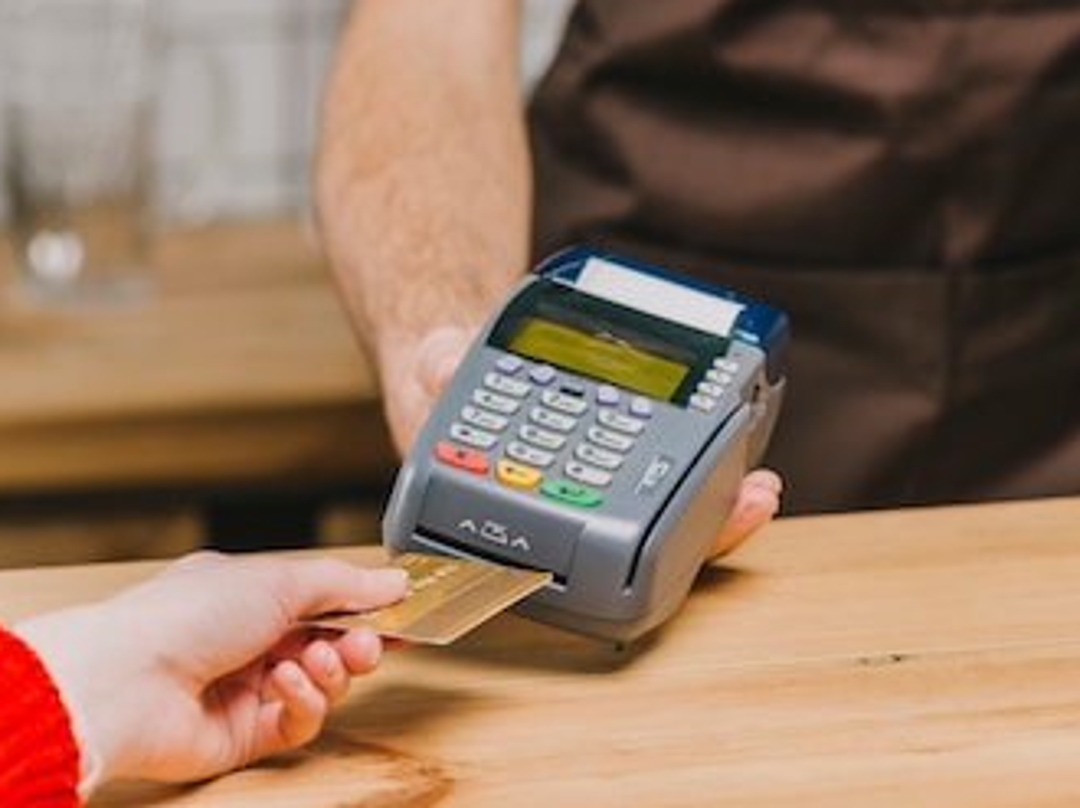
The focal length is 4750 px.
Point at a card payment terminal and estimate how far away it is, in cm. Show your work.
Position in the image: (597, 439)
Endpoints: (479, 557), (738, 296)
Apparent size = sqrt((738 - 479)**2 + (557 - 296)**2) = 368 px
Actual size ~ 13.4 cm
Distance = focal length * actual size / apparent size = 4750 * 13.4 / 368 = 173.0 cm
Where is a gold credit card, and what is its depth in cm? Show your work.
Position in the image: (443, 597)
Endpoints: (312, 626), (548, 574)
Apparent size = sqrt((548 - 312)**2 + (626 - 574)**2) = 242 px
Actual size ~ 8.5 cm
Distance = focal length * actual size / apparent size = 4750 * 8.5 / 242 = 166.8 cm
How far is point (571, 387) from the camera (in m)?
1.746
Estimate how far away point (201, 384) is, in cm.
280.8
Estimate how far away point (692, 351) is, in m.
1.778
